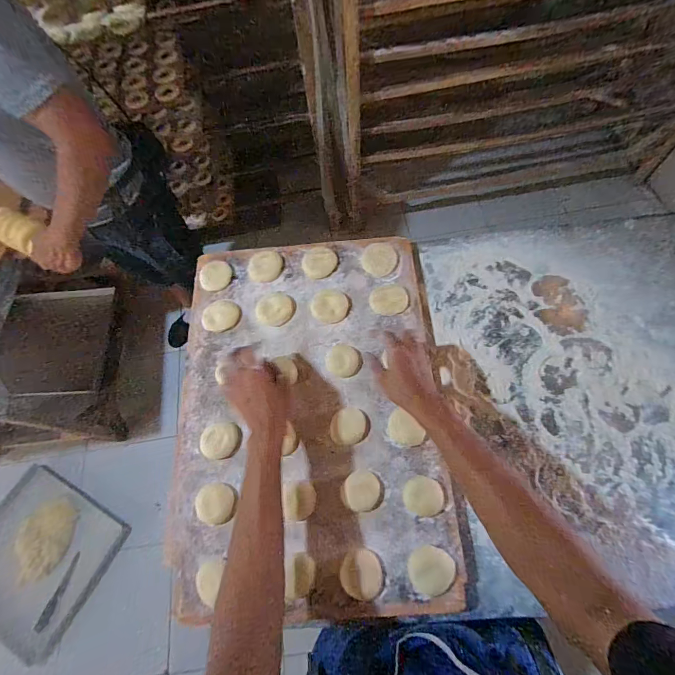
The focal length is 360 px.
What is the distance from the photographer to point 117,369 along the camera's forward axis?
1.468 m

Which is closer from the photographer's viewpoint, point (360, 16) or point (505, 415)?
point (505, 415)

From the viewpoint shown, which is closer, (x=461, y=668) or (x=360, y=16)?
(x=461, y=668)

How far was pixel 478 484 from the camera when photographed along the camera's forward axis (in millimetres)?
428

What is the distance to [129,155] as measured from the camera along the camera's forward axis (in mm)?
874

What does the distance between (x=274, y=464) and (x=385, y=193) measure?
4.424ft

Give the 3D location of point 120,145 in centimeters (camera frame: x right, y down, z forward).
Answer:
(-51.8, -45.8, 86.0)

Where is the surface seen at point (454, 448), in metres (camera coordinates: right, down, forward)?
(0.146, 0.138, 0.450)

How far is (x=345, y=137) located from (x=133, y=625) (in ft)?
6.990

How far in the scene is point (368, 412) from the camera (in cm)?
58.0

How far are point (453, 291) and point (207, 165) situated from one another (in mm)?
1268

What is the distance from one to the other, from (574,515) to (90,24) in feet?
5.232

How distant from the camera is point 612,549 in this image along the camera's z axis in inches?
20.02

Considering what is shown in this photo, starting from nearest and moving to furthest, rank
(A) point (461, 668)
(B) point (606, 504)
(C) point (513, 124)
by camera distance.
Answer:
(A) point (461, 668)
(B) point (606, 504)
(C) point (513, 124)

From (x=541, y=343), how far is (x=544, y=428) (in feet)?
0.478

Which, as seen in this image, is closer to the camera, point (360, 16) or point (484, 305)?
point (484, 305)

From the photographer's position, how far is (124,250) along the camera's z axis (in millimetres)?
992

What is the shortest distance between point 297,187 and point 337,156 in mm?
282

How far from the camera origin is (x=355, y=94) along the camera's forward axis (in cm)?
122.4

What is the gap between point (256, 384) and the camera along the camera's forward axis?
0.499 meters

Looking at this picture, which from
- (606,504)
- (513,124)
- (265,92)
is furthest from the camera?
(265,92)

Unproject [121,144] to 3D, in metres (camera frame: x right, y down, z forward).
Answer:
(-0.515, -0.460, 0.860)

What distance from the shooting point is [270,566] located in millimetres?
414
